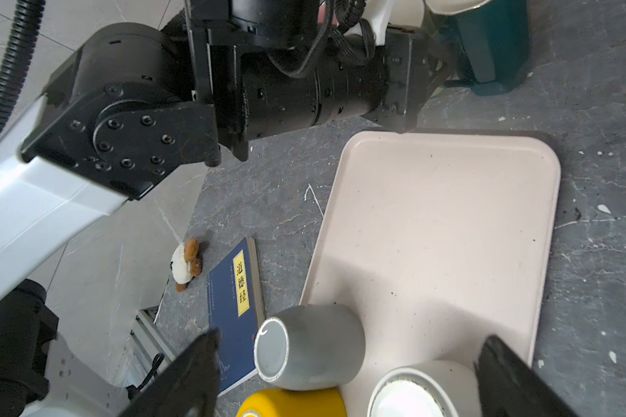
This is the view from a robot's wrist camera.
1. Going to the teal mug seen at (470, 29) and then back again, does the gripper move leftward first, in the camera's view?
No
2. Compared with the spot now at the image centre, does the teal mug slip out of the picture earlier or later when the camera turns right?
Later
